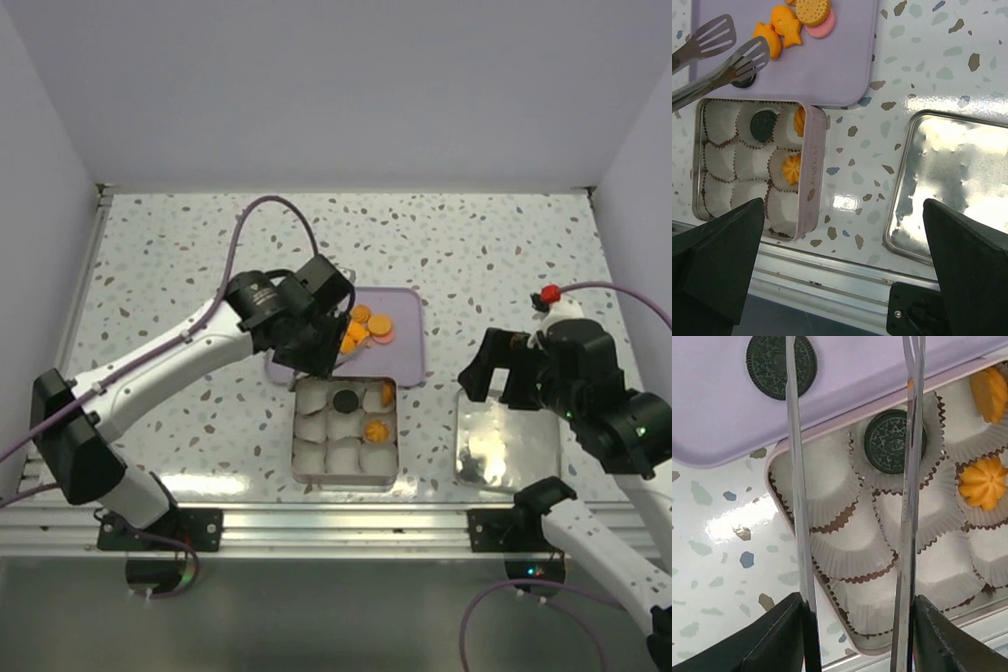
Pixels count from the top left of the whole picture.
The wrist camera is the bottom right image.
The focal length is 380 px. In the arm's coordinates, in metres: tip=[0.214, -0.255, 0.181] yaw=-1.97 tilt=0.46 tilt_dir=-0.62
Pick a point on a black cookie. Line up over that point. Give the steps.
Black cookie: at (892, 441)
Going straight down, the gripper lands at: (845, 499)
Offset right in the image ≈ 0.035 m
Offset up in the image ≈ 0.039 m
Image right, in the arm's axes = (cos(yaw), sin(yaw)) = (cos(-1.97), sin(-1.97)) = (-0.389, -0.921)
Image up, in the arm's axes = (-sin(yaw), cos(yaw)) = (0.921, -0.389)
Move = offset right × image right + offset up × image up = 0.035 × (-0.389, -0.921) + 0.039 × (0.921, -0.389) = (0.022, -0.047) m
Goal = tip + move = (0.214, -0.255) + (0.022, -0.047) = (0.236, -0.302) m
Distance to move = √(0.022² + (-0.047)²) = 0.052 m
Lined up before moving (within 0.02 m)? 0.052 ≥ 0.02, so no
